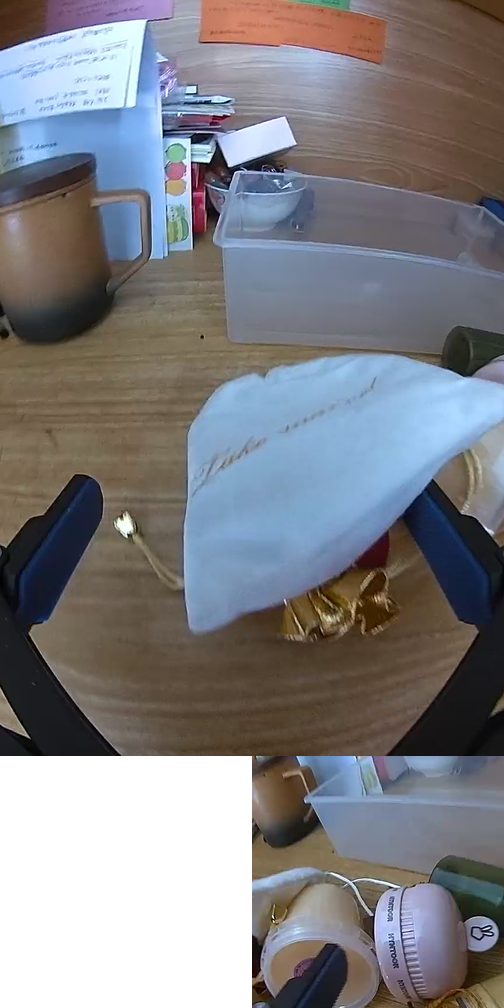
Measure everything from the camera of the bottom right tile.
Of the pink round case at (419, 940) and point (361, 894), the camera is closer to the pink round case at (419, 940).
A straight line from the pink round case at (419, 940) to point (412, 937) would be 3 mm long.
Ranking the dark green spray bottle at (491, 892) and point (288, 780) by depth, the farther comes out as point (288, 780).
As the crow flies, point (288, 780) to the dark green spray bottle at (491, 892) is 286 mm.
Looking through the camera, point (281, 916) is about 188 mm away.
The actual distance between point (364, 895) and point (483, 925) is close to 127 mm.
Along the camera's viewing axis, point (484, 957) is 170 mm out.
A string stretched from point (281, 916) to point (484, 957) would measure 132 mm.
